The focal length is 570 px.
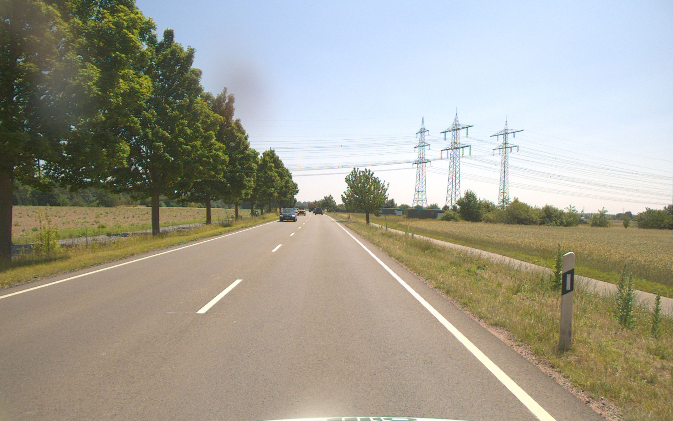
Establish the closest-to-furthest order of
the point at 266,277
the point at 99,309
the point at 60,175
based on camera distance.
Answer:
1. the point at 99,309
2. the point at 266,277
3. the point at 60,175

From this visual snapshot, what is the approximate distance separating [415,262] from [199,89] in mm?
19811

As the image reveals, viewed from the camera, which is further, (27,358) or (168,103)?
(168,103)

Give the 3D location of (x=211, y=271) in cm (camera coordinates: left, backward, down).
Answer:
(318, -1377, 150)

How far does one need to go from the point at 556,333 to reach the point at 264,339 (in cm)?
360

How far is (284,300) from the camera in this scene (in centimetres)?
954

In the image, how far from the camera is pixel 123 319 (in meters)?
7.76

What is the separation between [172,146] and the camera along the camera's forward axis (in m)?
30.4

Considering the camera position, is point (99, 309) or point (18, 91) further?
point (18, 91)

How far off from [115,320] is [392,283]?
595 cm

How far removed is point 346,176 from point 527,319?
63.7 m

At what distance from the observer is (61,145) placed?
16.8 metres

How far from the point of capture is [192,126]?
111ft

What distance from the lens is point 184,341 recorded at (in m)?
6.51

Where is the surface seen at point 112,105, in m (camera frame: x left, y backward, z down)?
(6.56, -16.19, -2.76)

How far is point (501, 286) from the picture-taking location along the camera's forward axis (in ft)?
41.6

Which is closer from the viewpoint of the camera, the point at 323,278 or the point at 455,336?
the point at 455,336

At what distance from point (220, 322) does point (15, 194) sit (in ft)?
40.6

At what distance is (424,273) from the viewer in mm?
13991

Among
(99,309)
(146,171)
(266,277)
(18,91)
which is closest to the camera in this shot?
(99,309)

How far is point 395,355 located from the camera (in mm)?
6088

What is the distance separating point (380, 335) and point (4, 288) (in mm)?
7930

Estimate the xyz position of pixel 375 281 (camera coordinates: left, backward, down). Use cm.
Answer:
(-73, -1219, 153)
